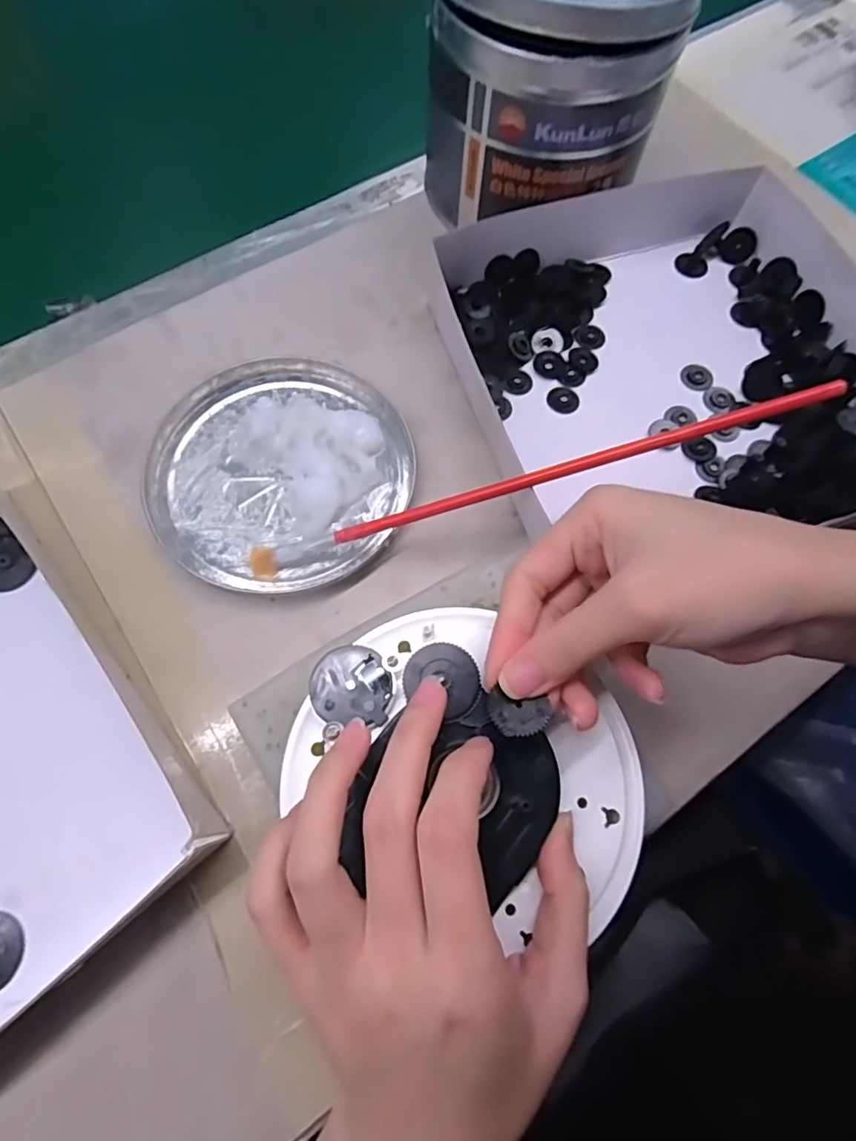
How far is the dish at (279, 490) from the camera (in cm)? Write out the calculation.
Opposite edges: (144, 474), (417, 474)
Actual size ≈ 13.6 cm
Apparent size = 417 − 144 = 273 px
Focal length ≈ 570 px
Distance from the camera = focal length × actual size ÷ apparent size = 570 × 13.6 ÷ 273 = 28.4 cm
